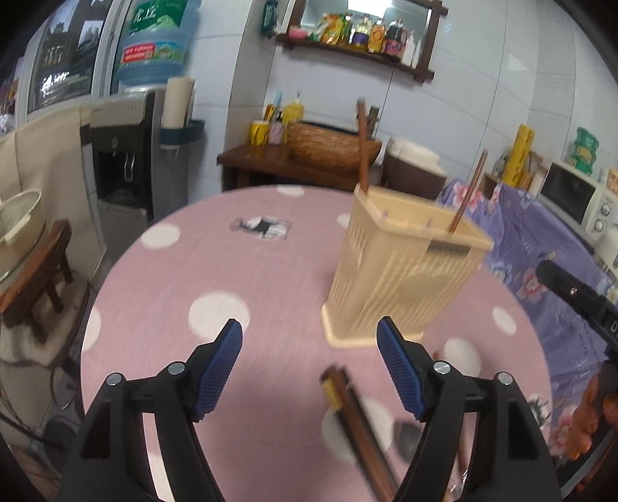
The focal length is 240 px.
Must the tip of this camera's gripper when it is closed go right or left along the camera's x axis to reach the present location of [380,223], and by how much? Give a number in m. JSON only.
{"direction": "right", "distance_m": 0.049}

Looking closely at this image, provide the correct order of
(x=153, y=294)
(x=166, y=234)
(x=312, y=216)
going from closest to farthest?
(x=153, y=294) → (x=166, y=234) → (x=312, y=216)

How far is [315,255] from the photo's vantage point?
1.229ft

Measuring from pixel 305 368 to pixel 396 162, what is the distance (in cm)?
70.6

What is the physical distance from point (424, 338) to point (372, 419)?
0.453 ft

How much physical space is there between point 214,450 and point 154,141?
797mm

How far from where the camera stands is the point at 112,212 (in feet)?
2.188

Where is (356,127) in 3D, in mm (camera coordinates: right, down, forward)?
(233, -657, 1036)

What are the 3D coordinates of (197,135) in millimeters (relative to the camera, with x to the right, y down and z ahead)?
(-389, -427, 673)

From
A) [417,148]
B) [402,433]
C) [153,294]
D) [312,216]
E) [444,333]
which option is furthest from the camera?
[417,148]

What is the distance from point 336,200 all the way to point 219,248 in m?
0.341

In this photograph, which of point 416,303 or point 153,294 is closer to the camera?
point 416,303

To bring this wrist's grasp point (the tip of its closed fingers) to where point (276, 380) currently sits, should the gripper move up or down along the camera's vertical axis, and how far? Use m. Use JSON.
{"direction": "down", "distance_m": 0.080}

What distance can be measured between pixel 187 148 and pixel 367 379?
972 millimetres

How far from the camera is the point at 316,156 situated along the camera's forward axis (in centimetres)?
77.1

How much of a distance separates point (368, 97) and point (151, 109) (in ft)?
3.110

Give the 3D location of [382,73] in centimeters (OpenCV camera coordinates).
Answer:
(35.6, -90.2, 84.6)

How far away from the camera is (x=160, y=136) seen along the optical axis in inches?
22.34

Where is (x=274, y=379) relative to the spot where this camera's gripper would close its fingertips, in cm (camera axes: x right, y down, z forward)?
(-3.3, 7.9, 7.1)

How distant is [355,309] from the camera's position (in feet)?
0.692

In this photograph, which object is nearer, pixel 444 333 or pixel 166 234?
pixel 444 333

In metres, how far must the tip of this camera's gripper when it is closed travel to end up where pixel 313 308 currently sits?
0.158

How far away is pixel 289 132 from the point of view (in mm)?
786

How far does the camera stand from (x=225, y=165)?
30.02 inches

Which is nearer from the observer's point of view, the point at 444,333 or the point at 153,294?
the point at 153,294

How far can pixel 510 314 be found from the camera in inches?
13.87

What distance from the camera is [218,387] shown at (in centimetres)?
7.6
